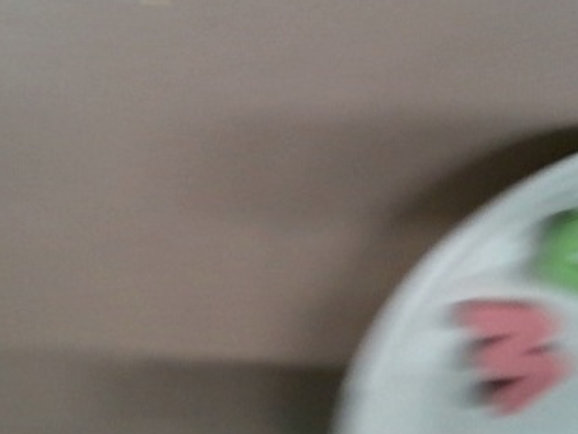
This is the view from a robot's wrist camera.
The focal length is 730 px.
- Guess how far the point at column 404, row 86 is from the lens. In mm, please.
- It's about 199 millimeters away.
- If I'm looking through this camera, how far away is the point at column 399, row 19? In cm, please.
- Approximately 19.4 centimeters.
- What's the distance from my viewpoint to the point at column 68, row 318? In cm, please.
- Somewhere near 21.7 centimeters.
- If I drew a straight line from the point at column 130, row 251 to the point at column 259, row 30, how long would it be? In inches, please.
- 2.9 inches
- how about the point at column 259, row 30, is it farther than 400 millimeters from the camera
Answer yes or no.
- no
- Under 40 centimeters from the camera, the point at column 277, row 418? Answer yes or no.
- yes
